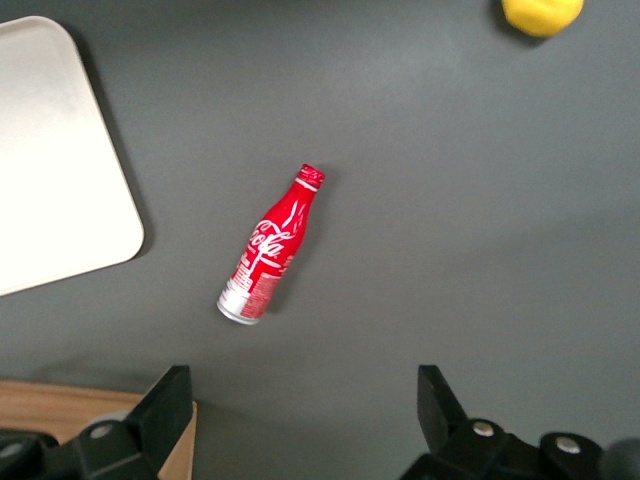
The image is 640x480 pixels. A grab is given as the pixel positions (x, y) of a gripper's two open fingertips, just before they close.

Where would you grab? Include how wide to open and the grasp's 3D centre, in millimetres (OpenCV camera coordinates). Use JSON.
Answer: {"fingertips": [[245, 226], [303, 256]], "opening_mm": 72, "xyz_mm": [-55, 1, 429]}

